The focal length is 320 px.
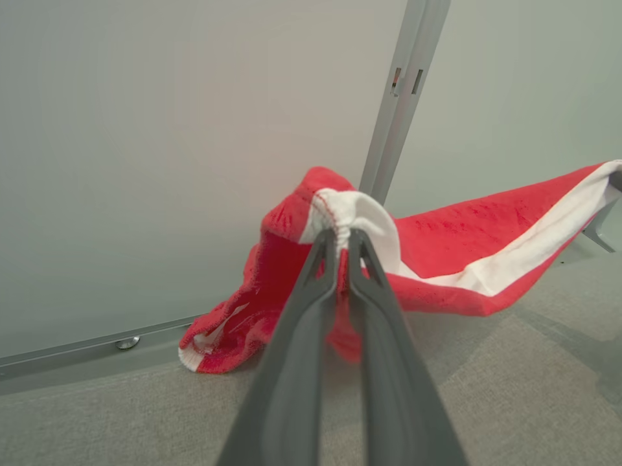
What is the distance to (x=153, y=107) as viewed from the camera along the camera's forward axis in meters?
0.32

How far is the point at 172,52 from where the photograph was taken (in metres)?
0.30

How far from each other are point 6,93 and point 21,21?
6.3cm

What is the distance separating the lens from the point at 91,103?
11.94 inches

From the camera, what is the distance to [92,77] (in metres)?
0.29

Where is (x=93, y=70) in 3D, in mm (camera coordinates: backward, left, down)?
(-288, 196, -147)

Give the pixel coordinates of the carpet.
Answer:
(566, 363)

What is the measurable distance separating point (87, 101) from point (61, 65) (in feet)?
0.11

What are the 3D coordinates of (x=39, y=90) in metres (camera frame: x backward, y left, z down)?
(-0.280, 0.239, -0.126)

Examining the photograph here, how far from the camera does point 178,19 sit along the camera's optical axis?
0.934 ft

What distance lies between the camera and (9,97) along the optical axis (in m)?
0.27

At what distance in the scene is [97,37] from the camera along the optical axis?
0.27m

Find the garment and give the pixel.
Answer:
(468, 239)

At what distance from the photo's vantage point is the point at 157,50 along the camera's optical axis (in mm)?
295
